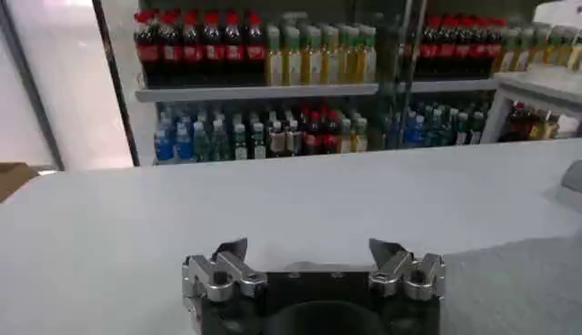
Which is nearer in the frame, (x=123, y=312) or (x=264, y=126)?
(x=123, y=312)

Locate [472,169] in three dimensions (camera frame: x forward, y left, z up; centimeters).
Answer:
(40.2, -24.3, 0.2)

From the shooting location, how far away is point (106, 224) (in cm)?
28.6

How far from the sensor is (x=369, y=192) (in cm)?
34.5

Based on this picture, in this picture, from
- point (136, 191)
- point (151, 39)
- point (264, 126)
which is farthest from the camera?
point (264, 126)

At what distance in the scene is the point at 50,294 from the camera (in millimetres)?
215

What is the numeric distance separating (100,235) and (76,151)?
1794 mm

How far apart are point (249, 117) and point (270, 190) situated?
0.972 meters

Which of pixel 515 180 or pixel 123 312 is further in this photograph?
pixel 515 180

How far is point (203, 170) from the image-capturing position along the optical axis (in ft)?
1.264

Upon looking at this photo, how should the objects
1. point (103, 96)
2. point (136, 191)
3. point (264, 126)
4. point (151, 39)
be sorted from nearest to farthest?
point (136, 191) → point (151, 39) → point (264, 126) → point (103, 96)

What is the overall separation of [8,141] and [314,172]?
2.010 meters

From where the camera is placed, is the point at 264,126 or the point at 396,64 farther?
the point at 264,126

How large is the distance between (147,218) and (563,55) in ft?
5.708

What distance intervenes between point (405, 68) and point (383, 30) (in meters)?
0.183

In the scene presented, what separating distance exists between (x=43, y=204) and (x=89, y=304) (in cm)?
17.1

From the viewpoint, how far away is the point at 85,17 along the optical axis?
1.425m

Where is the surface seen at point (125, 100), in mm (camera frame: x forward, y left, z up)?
(967, 538, 229)

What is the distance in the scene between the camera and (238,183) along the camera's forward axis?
0.359 m

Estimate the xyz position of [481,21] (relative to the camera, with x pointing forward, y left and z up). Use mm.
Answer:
(1226, -781, 617)

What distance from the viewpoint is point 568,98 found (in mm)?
843

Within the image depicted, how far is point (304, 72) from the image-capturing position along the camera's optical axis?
1128 millimetres

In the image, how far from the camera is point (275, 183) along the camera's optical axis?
0.360 meters
